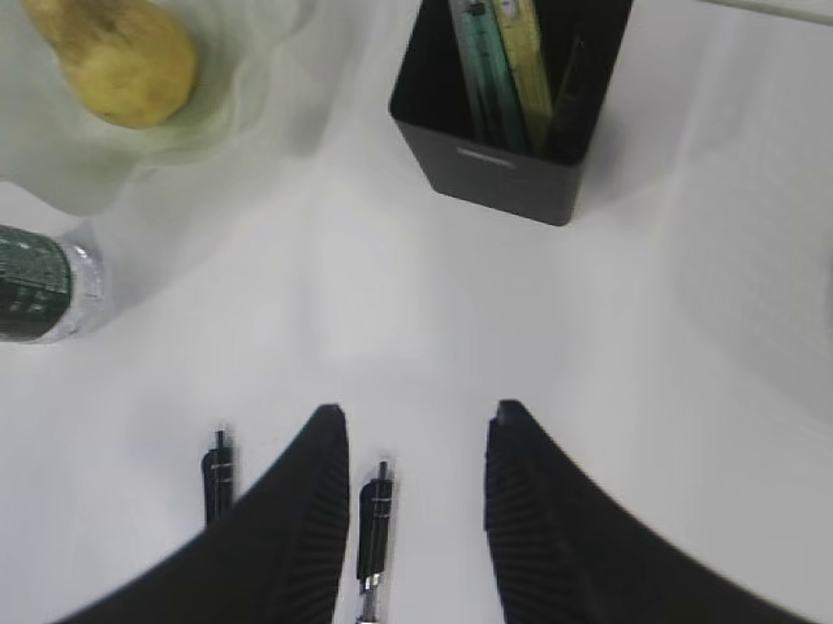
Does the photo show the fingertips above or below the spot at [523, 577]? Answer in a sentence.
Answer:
In the photo, the fingertips are above the spot at [523, 577].
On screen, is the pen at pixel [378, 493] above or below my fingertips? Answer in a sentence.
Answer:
The pen at pixel [378, 493] appears below the fingertips in the photo.
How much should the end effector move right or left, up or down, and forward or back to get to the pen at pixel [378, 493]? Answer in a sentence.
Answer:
Using the gripper's own axes, the move from the fingertips to the pen at pixel [378, 493] is 15 millimeters to the left, 151 millimeters down and 148 millimeters forward.
